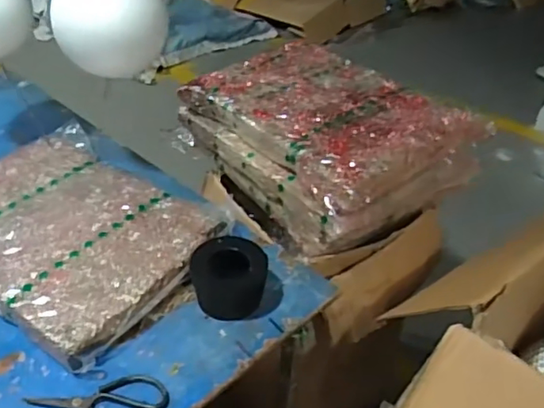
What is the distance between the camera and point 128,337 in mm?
830

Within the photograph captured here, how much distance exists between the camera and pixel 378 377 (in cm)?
143.5

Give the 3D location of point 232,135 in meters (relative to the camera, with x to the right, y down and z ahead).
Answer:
(-0.084, -0.144, 1.186)

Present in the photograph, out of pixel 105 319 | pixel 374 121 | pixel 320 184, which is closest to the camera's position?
pixel 105 319

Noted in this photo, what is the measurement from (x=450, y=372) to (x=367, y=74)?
0.710 m

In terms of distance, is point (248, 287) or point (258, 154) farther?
point (258, 154)

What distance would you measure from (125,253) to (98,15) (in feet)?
1.361

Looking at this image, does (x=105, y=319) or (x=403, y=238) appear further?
(x=403, y=238)

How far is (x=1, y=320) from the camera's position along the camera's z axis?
835 millimetres

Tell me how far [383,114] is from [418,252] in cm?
28.8

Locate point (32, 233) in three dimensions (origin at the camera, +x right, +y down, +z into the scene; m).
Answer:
(-0.407, 0.050, 0.931)

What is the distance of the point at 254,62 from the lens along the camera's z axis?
4.372 feet

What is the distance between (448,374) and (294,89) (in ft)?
2.113

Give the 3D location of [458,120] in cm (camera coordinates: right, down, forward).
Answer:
(35.5, -16.1, 111.6)

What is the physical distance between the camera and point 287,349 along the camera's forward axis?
101.1cm

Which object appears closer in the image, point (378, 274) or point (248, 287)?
point (248, 287)

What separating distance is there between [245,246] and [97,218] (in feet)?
0.927

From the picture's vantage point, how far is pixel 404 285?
1200 millimetres

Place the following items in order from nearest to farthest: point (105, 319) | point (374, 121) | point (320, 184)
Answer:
point (105, 319), point (320, 184), point (374, 121)

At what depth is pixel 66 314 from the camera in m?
0.800

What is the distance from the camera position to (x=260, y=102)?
3.873ft

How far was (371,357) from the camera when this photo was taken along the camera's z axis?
143.9 centimetres

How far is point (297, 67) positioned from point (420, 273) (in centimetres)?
52.8
